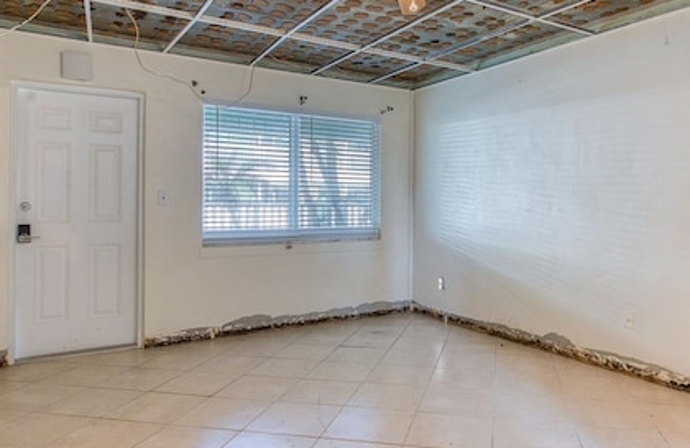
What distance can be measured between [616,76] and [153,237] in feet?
12.6

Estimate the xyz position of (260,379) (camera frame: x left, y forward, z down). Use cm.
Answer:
(56, 374, 106)

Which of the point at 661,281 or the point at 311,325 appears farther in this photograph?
the point at 311,325

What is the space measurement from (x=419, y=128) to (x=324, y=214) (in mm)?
1412

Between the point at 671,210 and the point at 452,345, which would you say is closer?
the point at 671,210

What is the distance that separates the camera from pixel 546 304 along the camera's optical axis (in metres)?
4.19

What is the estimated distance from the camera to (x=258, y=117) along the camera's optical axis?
197 inches

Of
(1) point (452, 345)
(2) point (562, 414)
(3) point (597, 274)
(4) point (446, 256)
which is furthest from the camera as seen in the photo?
(4) point (446, 256)

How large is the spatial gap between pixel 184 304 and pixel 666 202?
3855mm

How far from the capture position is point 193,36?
4.23 m

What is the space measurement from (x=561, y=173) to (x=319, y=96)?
2.47 metres

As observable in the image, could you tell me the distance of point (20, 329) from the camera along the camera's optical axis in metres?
4.26

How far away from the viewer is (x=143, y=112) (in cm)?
454

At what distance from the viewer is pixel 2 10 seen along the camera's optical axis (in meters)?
3.80

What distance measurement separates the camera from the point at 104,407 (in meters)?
3.34

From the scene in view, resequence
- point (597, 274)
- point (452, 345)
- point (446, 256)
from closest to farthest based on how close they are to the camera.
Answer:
point (597, 274), point (452, 345), point (446, 256)

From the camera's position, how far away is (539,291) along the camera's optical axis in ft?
14.0

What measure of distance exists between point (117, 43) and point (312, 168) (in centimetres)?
198

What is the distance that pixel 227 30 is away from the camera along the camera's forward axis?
4.04 metres

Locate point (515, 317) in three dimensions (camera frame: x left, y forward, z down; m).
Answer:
(-1.48, 4.50, 0.81)

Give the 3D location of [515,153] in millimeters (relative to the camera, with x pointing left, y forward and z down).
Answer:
(-1484, 4441, -616)

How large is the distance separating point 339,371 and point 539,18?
2877mm

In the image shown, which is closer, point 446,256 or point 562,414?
point 562,414
